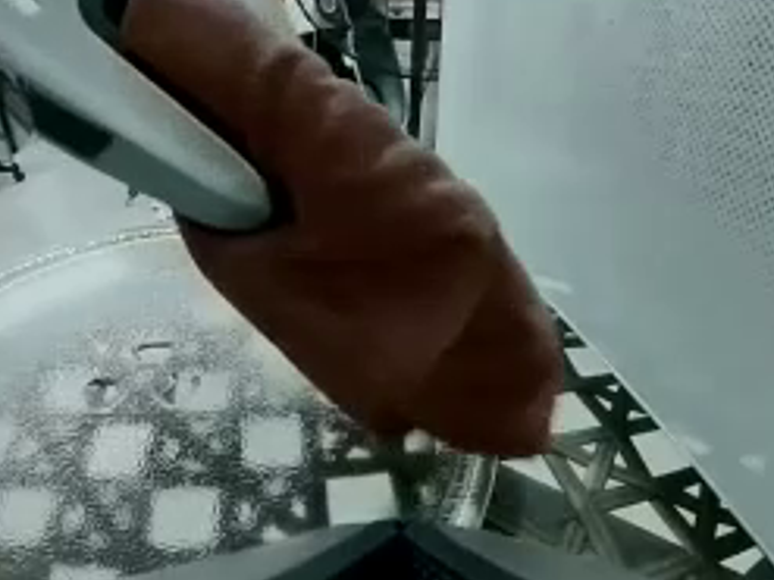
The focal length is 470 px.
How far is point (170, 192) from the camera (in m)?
0.12
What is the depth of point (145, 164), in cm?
11.5
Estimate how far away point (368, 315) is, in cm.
13.5
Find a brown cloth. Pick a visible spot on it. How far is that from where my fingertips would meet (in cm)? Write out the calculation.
Where the fingertips would meet: pixel (384, 515), depth ≈ 10.7 cm
Brown cloth: pixel (383, 280), depth ≈ 13.2 cm
Ahead = object depth - fingertip depth = 13.2 - 10.7 = 2.5 cm
Right of the fingertips ≈ -0.1 cm
Down from the fingertips ≈ -5.7 cm
Total distance = √(ahead² + right² + down²) = √(2.5² + (-0.1)² + (-5.7)²) = 6.2 cm
